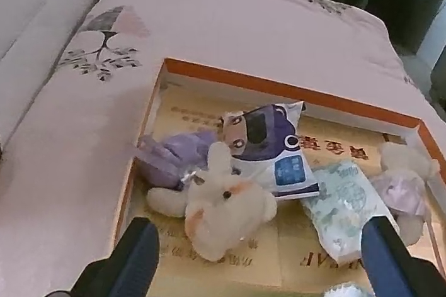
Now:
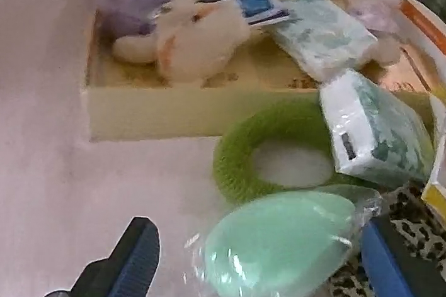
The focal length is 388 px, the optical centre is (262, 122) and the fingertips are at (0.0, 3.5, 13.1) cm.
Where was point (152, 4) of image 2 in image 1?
[188, 161]
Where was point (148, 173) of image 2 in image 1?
out of view
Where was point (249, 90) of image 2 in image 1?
[261, 285]
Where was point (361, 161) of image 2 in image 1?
out of view
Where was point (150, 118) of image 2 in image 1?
[167, 291]
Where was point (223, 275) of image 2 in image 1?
out of view
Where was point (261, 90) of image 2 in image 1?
[273, 283]
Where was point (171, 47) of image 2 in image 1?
[199, 219]
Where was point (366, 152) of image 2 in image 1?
out of view
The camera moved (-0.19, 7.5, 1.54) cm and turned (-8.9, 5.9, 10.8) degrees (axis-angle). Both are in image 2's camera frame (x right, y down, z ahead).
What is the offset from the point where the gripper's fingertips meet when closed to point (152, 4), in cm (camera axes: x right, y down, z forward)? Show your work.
In image 1: (188, 161)
Lens distortion: too large to triangulate
Depth ≈ 23.1 cm
Right of the camera ≈ -7.0 cm
Down from the camera ≈ -7.6 cm
Offset = (right, down, depth) - fingertips = (-7.0, -7.6, 23.1) - (0.0, 3.5, 13.1) = (-7.0, -11.1, 10.0) cm
Would closing now pinch that exact spot? no
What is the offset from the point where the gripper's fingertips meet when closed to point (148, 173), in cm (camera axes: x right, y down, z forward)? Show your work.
In image 1: out of view, so can't triangulate
Depth ≈ 18.0 cm
Right of the camera ≈ -5.5 cm
Down from the camera ≈ 2.4 cm
Offset = (right, down, depth) - fingertips = (-5.5, 2.4, 18.0) - (0.0, 3.5, 13.1) = (-5.5, -1.1, 4.9) cm
Would closing now pinch that exact spot? no
